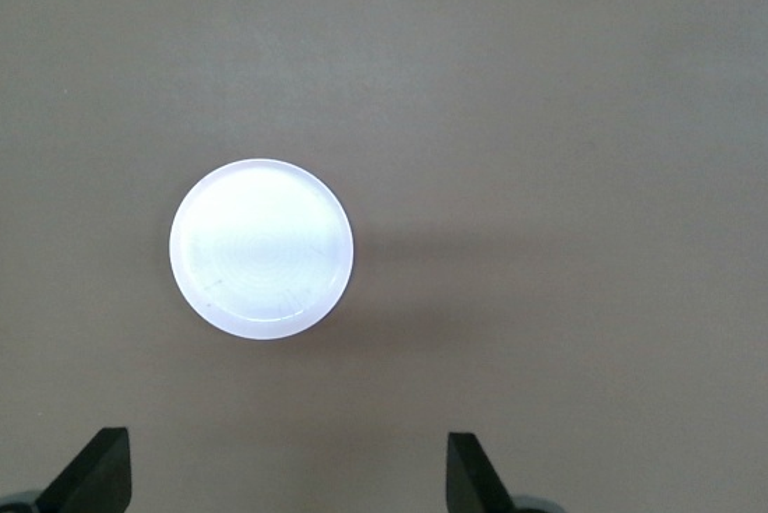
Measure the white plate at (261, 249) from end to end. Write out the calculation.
True size: about 18.7 cm
Endpoints: (169, 249), (353, 249)
Size in the image = 353 - 169 = 184 px
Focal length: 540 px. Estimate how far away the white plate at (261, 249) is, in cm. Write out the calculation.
Distance from the camera = focal length * true size / size in the image = 540 * 18.7 / 184 = 54.9 cm
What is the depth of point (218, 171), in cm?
53.2
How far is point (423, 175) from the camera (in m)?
0.55
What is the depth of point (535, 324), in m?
0.58
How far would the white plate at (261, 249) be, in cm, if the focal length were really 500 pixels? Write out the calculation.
Distance from the camera = focal length * true size / size in the image = 500 * 18.7 / 184 = 50.8 cm
